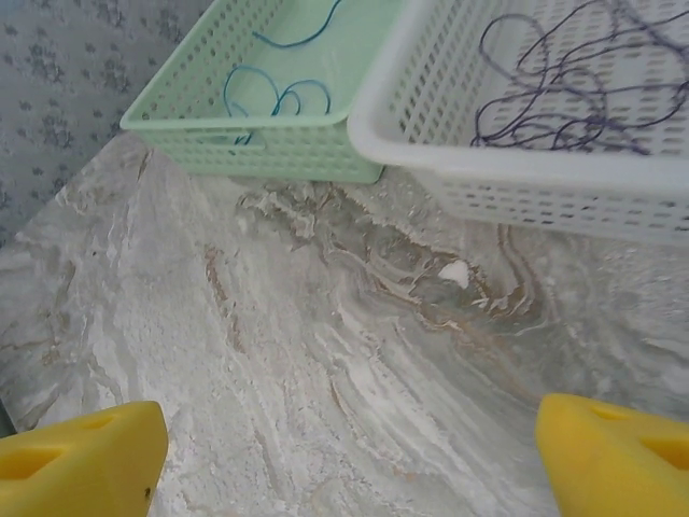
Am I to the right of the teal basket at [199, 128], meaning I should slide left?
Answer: yes
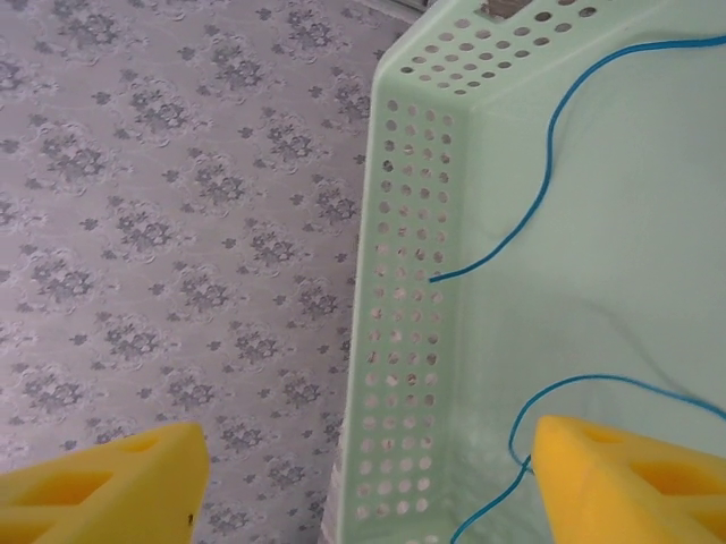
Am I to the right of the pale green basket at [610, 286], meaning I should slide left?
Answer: no
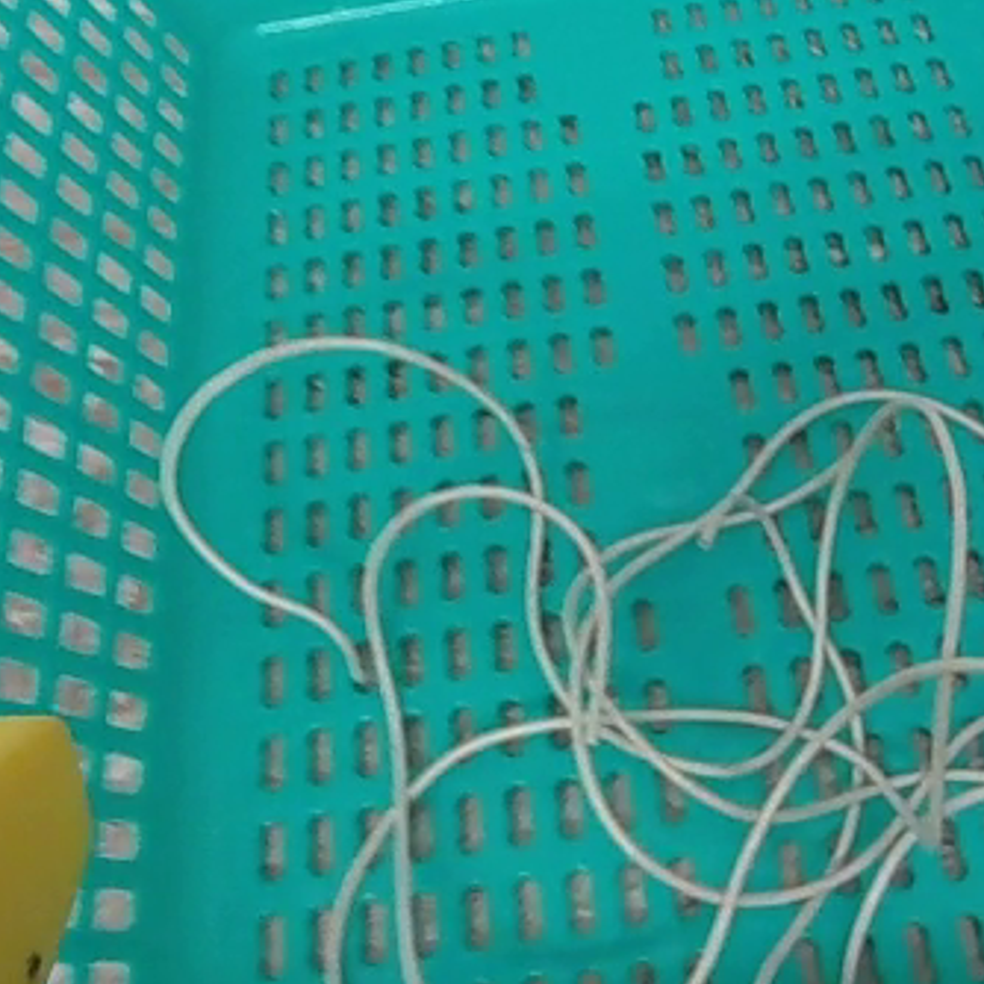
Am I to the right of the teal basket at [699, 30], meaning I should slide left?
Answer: no
